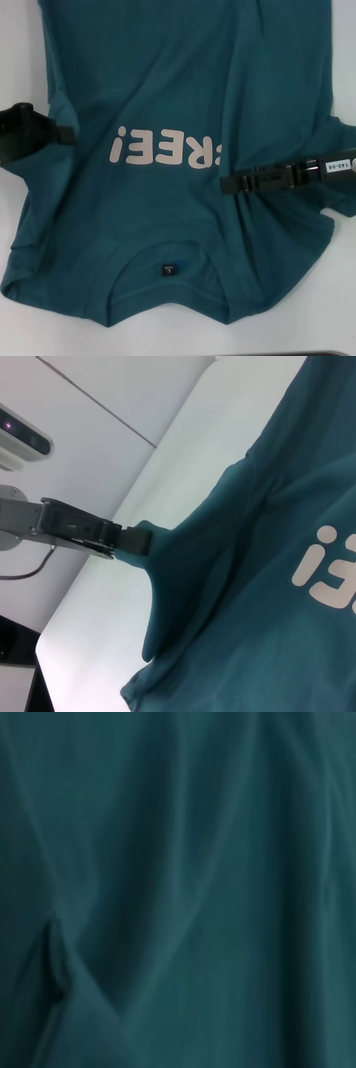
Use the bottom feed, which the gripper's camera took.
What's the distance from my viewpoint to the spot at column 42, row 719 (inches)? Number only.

13.2

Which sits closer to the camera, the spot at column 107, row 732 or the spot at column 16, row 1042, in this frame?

spot at column 16, row 1042

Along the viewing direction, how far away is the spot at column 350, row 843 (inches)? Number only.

21.6

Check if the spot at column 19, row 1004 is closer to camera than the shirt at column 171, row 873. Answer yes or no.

yes

